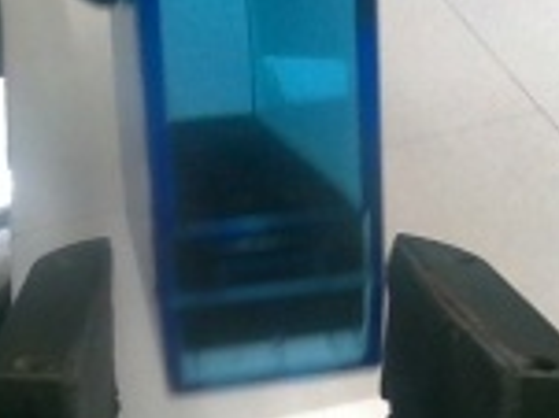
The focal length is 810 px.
<question>Is the separation between the spot at (42, 356) and the camera under 10cm? (yes/no)</question>
<answer>Yes.</answer>
<question>From this vantage point, how far off is the spot at (412, 305)?</question>
<answer>Approx. 9.3cm.</answer>
<question>checking depth order, the spot at (538, 220) or the spot at (349, 282) nearer the camera?</question>
<answer>The spot at (349, 282).</answer>
<question>Measured from the camera, is the spot at (397, 75) farther than the spot at (83, 416)? (yes/no)</question>
<answer>Yes.</answer>
<question>If you stretched a string from the spot at (538, 220) straight to the spot at (349, 282), how long would it be?</question>
<answer>Approx. 18.1cm.</answer>
